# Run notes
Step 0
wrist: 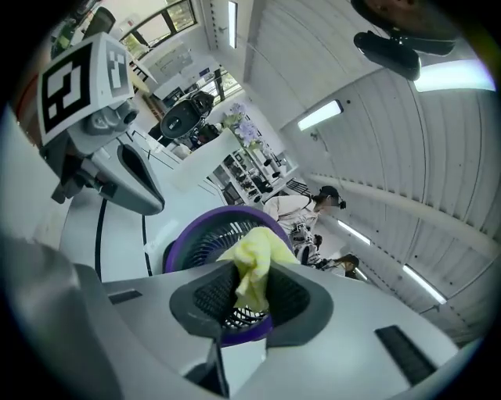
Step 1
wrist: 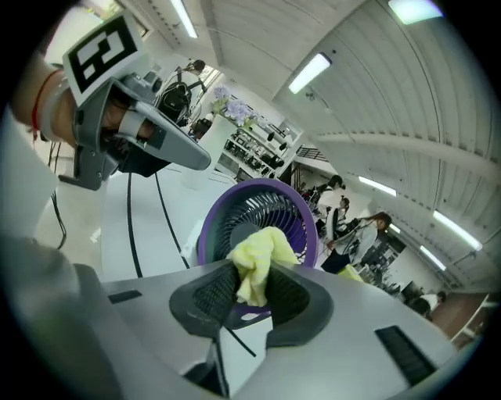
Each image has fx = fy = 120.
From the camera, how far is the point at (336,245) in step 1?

1.25m.

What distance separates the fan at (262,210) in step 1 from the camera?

0.16m.

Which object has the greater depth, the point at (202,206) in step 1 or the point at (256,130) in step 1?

The point at (256,130) in step 1.

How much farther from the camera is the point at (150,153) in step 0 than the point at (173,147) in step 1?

0.20m.

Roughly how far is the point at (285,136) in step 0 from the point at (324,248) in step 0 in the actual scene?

4.48m.

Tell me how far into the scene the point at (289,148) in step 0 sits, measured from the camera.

3.58m.

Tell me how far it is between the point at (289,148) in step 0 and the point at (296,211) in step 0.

3.27m.

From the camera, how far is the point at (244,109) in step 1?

0.27m.

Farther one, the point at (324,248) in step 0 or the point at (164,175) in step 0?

The point at (324,248) in step 0.

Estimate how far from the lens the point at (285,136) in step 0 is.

3.44m.

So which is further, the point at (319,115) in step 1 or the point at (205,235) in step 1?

The point at (319,115) in step 1.

